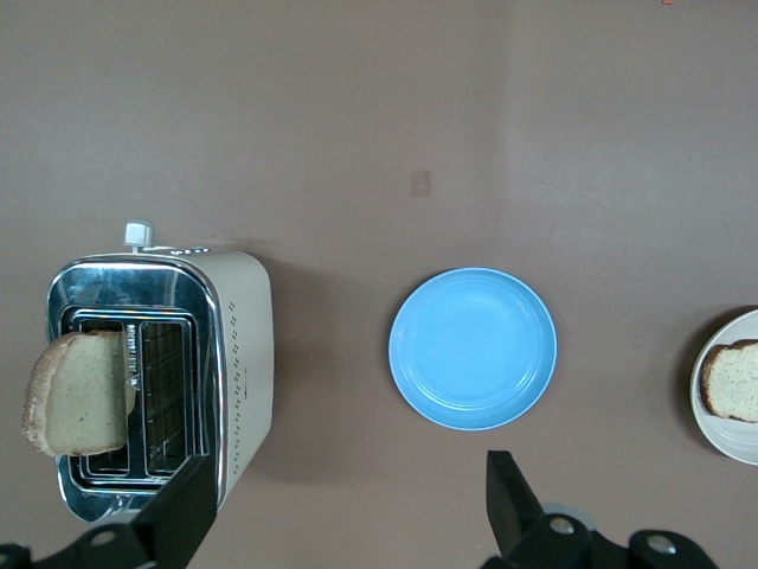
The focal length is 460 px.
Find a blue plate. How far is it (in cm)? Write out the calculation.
Pixel: (471, 337)
Edges: (389, 349), (556, 349)
Span in pixels = 556 - 389 = 167 px
Physical span ≈ 20.0 cm
Depth = focal length · physical span / span in pixels = 460 · 20.0 / 167 = 55.1 cm
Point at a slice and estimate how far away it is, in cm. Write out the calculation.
Pixel: (730, 366)
Edges: (728, 346), (728, 417)
Span in pixels = 417 - 346 = 71 px
Physical span ≈ 8.8 cm
Depth = focal length · physical span / span in pixels = 460 · 8.8 / 71 = 57.0 cm
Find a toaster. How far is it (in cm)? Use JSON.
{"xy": [191, 308], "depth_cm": 38.1}
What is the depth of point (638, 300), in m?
0.555
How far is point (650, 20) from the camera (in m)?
0.517
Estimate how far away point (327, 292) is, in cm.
56.3
